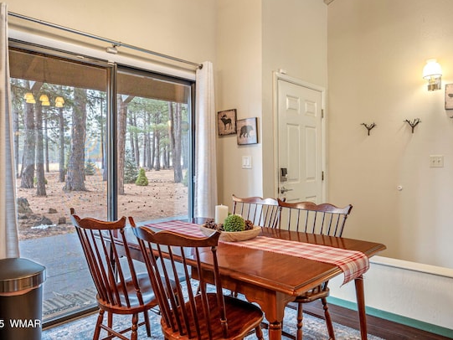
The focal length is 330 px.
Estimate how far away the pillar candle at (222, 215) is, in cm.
191.8
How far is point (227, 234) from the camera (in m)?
1.795
